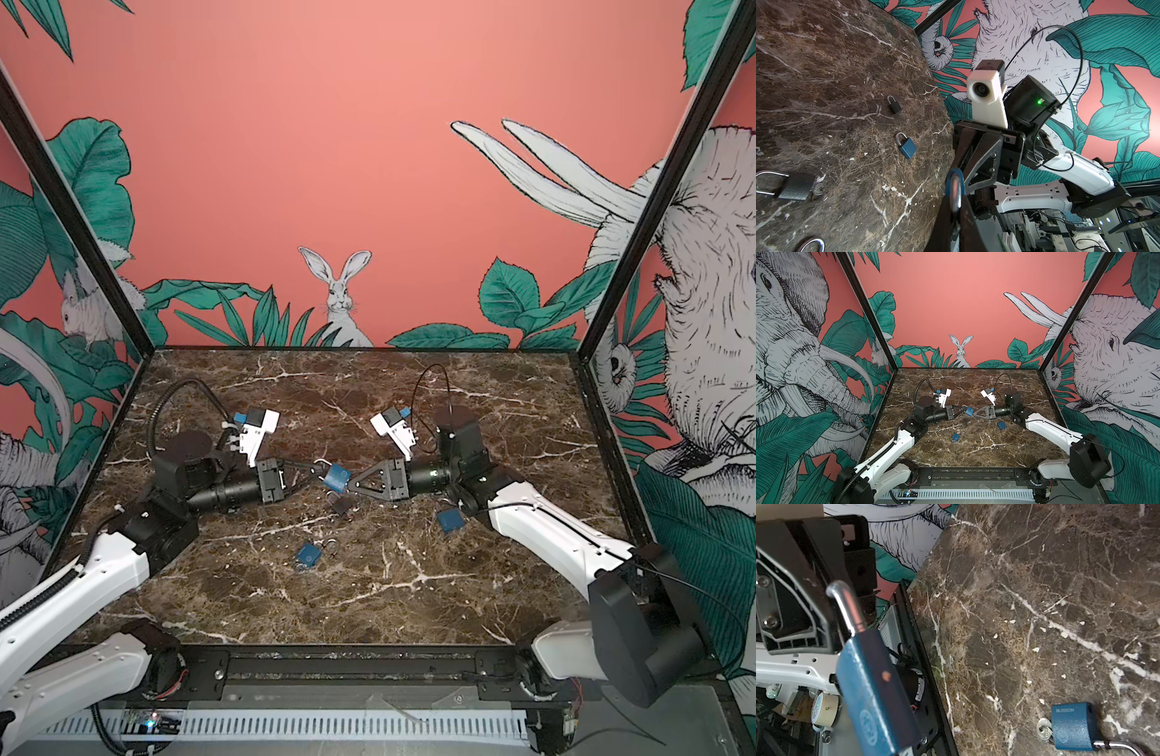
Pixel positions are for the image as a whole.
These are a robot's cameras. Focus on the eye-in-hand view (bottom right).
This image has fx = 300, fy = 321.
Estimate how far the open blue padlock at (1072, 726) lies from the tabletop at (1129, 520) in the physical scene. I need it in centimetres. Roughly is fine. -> 20
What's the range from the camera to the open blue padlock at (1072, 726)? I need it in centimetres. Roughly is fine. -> 29
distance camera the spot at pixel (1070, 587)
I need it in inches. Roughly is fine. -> 14
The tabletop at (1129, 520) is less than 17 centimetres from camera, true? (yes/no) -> No.
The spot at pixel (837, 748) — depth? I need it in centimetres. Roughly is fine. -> 74
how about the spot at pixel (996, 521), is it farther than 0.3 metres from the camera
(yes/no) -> Yes.
